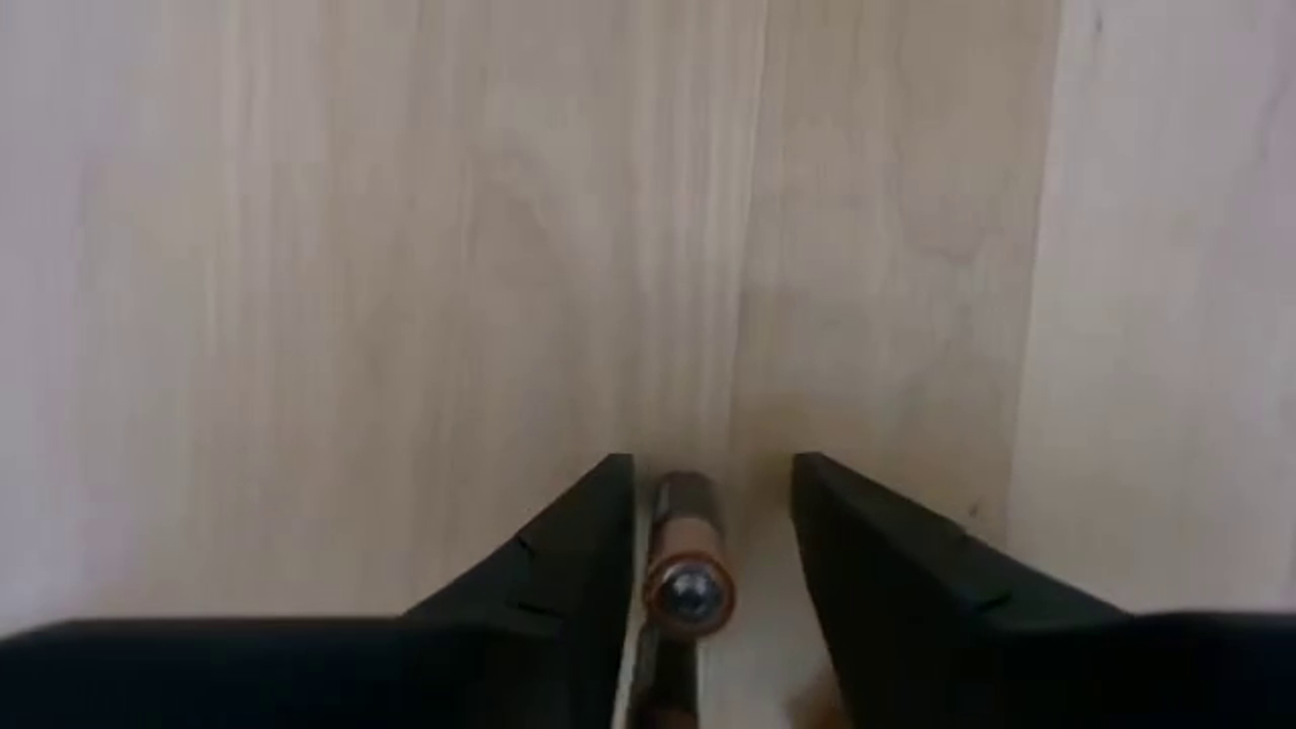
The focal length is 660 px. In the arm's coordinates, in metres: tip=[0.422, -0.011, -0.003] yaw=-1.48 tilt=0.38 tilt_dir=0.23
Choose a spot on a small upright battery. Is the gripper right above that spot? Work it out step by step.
Small upright battery: at (685, 588)
Spot straight below the gripper: (713, 479)
Gap right in the picture ~ -0.005 m
Gap up in the picture ~ -0.009 m
Picture right, in the arm's axes = (cos(yaw), sin(yaw)) = (cos(-1.48), sin(-1.48)) = (0.091, -0.996)
Picture up, in the arm's axes = (-sin(yaw), cos(yaw)) = (0.996, 0.091)
Move = gap right * picture right + gap up * picture up = -0.005 * (0.091, -0.996) + (-0.009) * (0.996, 0.091) = (-0.009, 0.004) m
Target = tip + move = (0.422, -0.011) + (-0.009, 0.004) = (0.413, -0.007) m
Distance to move = sqrt((-0.009)**2 + 0.004**2) = 0.010 m
Lined up (within 0.02 m)? 0.010 < 0.02, so yes
